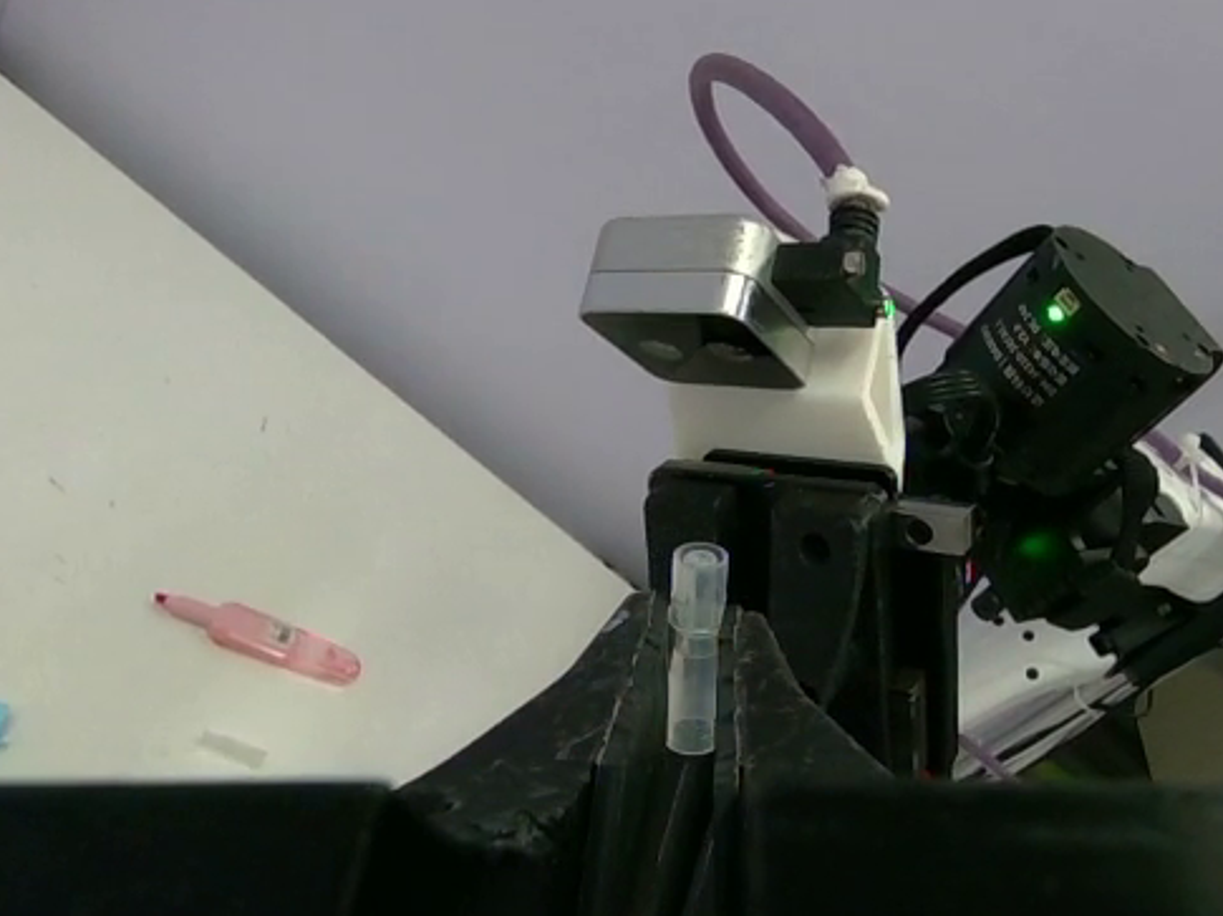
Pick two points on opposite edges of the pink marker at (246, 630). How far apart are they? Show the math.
Actual size ≈ 11.9 cm
Opposite edges: (155, 595), (360, 674)
Apparent size = √((360 − 155)² + (674 − 595)²) = 220 px
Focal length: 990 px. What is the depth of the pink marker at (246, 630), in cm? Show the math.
Depth = focal length × actual size / apparent size = 990 × 11.9 / 220 = 53.5 cm
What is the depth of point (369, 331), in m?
0.822
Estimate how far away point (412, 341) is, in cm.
82.0
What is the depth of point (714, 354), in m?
0.217
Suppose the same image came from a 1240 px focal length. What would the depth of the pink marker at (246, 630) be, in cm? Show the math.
Depth = focal length × actual size / apparent size = 1240 × 11.9 / 220 = 67.1 cm
